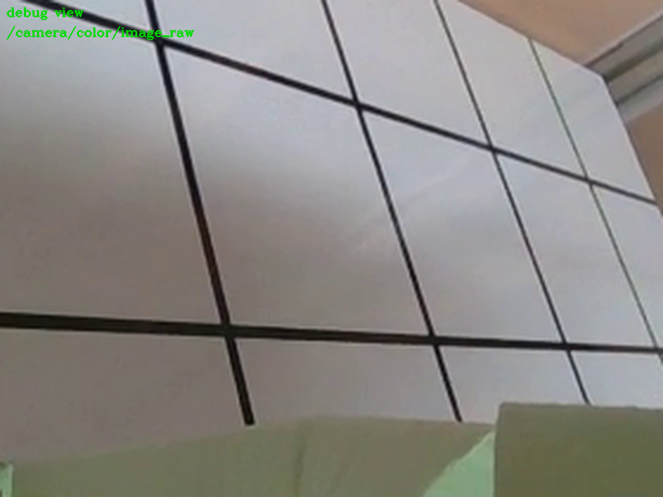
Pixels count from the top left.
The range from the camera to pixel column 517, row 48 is 20.9 inches.
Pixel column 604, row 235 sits 19.8 inches from the camera.
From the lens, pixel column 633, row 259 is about 20.5 inches away.
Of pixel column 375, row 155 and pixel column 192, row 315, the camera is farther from pixel column 375, row 155.
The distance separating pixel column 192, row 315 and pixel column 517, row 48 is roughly 13.3 inches.
